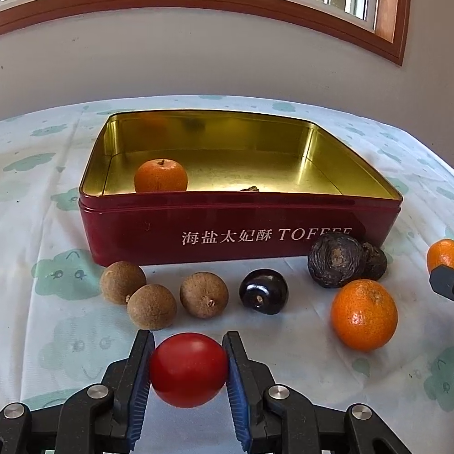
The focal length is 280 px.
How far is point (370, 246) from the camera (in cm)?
16.9
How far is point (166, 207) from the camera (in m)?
0.15
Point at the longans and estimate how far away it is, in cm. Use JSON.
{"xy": [151, 306], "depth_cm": 13.5}
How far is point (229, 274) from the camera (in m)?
0.18
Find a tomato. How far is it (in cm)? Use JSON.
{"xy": [188, 370], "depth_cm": 9.7}
